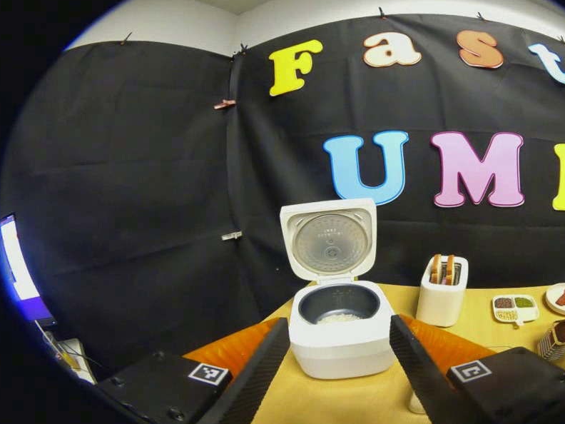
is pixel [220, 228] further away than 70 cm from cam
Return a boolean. true
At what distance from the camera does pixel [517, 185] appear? About 46.4 cm from the camera.
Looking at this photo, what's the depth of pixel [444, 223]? I'd say 64.9 cm.
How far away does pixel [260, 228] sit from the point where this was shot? Approximately 109.8 cm.
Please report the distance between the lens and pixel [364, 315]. It's about 53.0 cm away.
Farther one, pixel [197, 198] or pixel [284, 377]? The farther one is pixel [197, 198].
